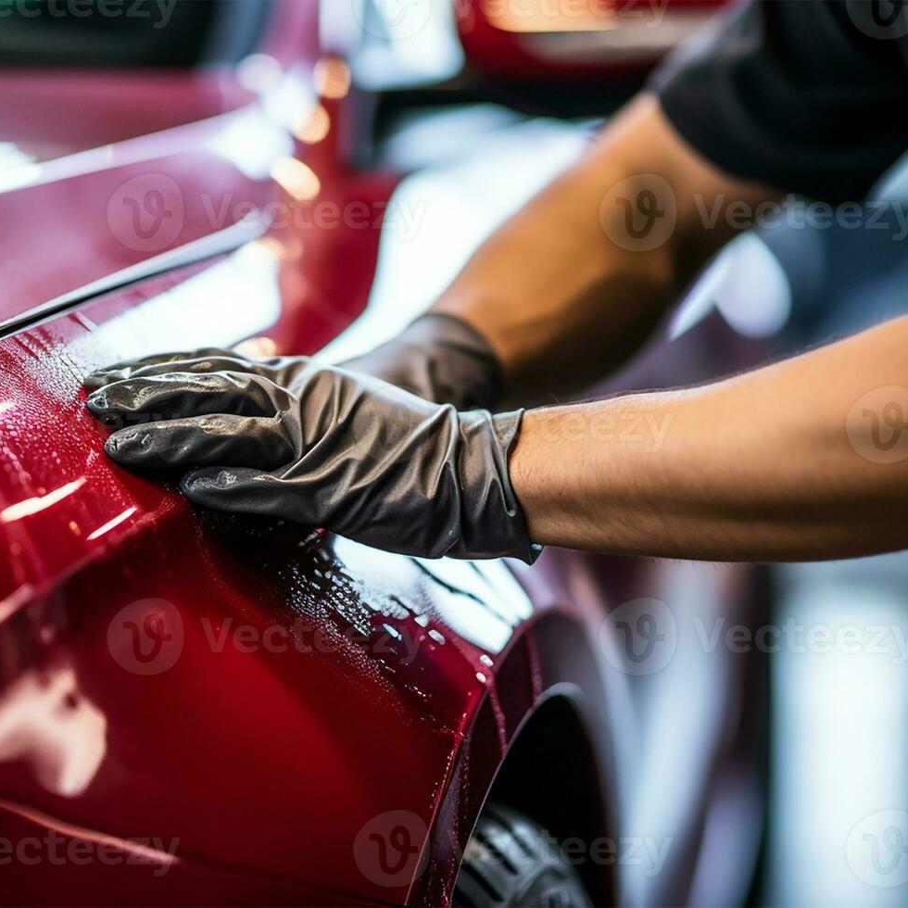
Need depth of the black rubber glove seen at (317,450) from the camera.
0.886 m
